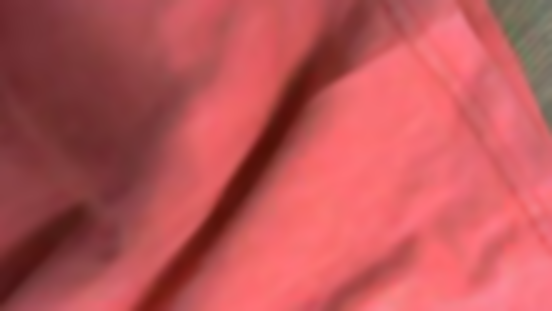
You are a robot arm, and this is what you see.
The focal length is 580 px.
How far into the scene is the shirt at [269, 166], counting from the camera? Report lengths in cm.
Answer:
About 20.5 cm.
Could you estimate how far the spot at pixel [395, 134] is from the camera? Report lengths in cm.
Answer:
About 19.2 cm.
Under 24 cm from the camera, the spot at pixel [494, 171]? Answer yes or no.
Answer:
Yes.
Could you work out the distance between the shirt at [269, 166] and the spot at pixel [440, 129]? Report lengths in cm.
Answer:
About 6.1 cm.
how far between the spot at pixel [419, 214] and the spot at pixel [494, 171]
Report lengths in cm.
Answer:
About 3.0 cm.
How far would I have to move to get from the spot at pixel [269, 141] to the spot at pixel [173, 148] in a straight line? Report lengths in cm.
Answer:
About 3.4 cm.
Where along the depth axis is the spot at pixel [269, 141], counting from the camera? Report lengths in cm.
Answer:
About 20.3 cm.
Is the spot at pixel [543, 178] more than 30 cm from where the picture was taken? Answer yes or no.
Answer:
No.
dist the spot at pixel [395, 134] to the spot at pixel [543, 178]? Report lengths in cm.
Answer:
About 5.4 cm.
